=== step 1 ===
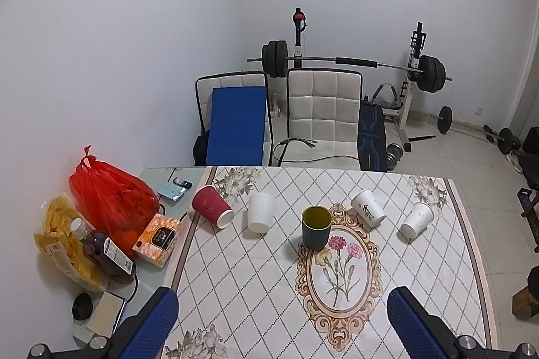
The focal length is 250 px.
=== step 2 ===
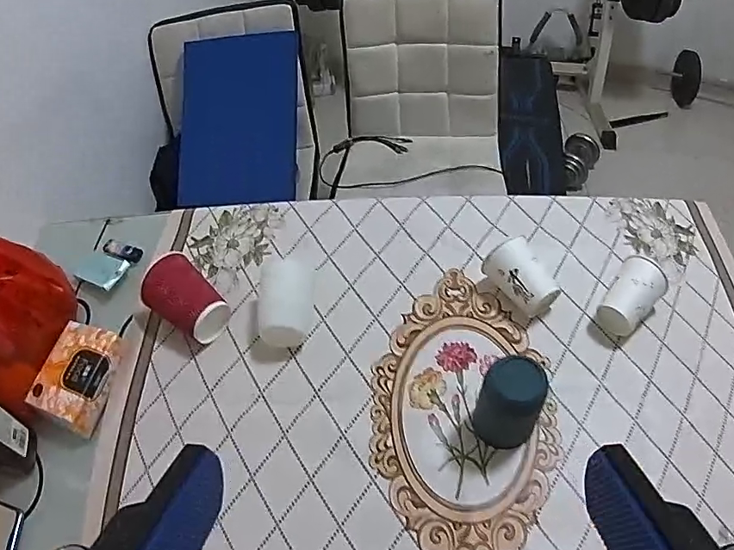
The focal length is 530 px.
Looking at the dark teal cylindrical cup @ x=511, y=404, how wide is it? 6.3 cm
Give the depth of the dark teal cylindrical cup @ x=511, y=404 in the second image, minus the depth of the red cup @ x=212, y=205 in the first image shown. -17.7 cm
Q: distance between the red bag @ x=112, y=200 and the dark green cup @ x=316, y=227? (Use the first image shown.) 54.4 cm
